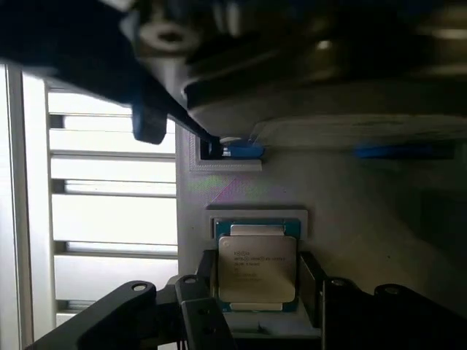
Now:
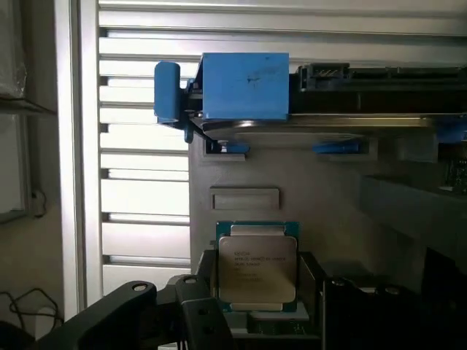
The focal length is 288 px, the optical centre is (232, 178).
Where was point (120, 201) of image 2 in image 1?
[81, 227]
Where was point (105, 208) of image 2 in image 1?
[59, 236]
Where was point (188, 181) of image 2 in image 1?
[176, 196]
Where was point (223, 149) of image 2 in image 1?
[226, 152]
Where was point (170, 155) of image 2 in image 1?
[150, 160]
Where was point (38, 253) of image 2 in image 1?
hidden
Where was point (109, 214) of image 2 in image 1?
[66, 243]
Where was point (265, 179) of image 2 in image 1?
[285, 193]
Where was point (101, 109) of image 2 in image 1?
[51, 95]
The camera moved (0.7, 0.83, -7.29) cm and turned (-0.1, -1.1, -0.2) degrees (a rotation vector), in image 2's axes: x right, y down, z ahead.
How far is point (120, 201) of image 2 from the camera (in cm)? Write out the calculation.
In image 1: (81, 227)
Lens distortion: small
Without the rotation = (81, 227) rotated by (0.1, 1.1, 0.2) degrees = (88, 225)
Shift in x = 88 − 120 = -32 px
Pixels from centre = 88 − 232 = -144 px
Depth = (focal length × move right − pixels from centre × move ahead) / shift = (288 × 0.7 − (-144) × (-7.29)) / (-32) = (201.6 − 1049.76) / (-32) = -848.16 / (-32) = 26.5 cm
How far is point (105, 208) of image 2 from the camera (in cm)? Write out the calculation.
In image 1: (59, 236)
Lens distortion: small
Without the rotation = (59, 236) rotated by (0.1, 1.1, 0.2) degrees = (66, 234)
Shift in x = 66 − 105 = -39 px
Pixels from centre = 66 − 232 = -166 px
Depth = (focal length × move right − pixels from centre × move ahead) / shift = (288 × 0.7 − (-166) × (-7.29)) / (-39) = (201.6 − 1210.14) / (-39) = -1008.54 / (-39) = 25.9 cm
